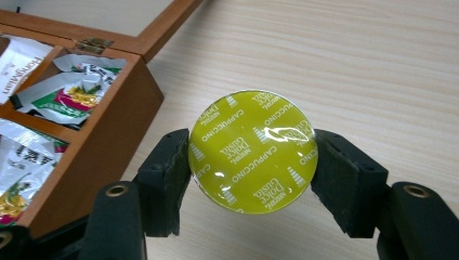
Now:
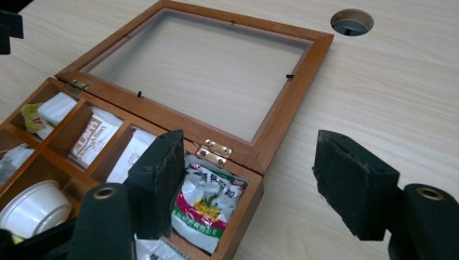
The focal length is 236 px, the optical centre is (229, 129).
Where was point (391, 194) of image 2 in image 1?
on the gripper
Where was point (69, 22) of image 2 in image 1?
out of view
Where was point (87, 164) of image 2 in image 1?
out of view
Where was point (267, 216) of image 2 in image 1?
[168, 118]
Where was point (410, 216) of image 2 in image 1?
on the gripper
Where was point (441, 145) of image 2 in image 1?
[330, 37]
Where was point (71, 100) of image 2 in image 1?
out of view
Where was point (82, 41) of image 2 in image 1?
out of view
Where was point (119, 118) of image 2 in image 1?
out of view
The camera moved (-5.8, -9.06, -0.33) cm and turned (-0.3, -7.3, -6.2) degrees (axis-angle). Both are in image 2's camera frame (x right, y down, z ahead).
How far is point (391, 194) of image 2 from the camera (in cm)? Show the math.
Same point in image 1: it moves with the camera, so can't triangulate
Estimated depth ≈ 6.6 cm
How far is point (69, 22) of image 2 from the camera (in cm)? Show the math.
Same point in image 1: out of view, so can't triangulate
Estimated depth ≈ 39.2 cm
